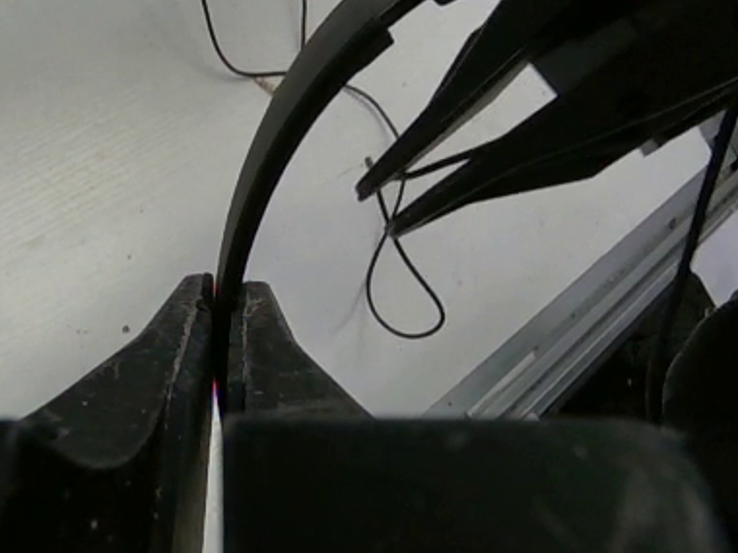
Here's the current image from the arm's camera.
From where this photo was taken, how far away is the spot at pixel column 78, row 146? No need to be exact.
40 centimetres
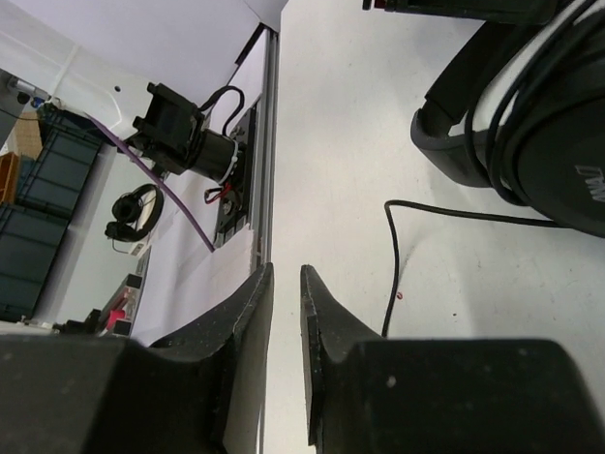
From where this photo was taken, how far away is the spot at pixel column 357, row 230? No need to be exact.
27 centimetres
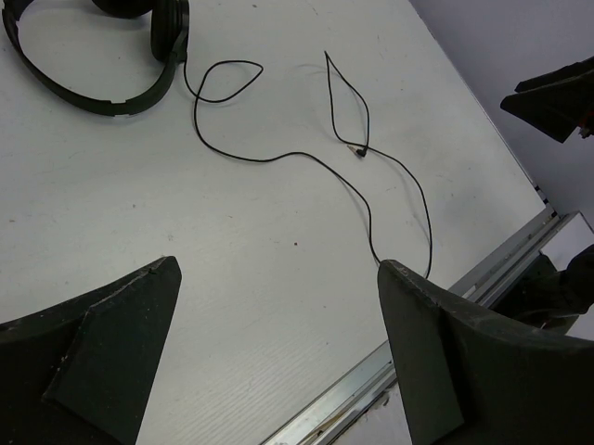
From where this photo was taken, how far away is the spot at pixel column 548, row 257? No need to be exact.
61 centimetres
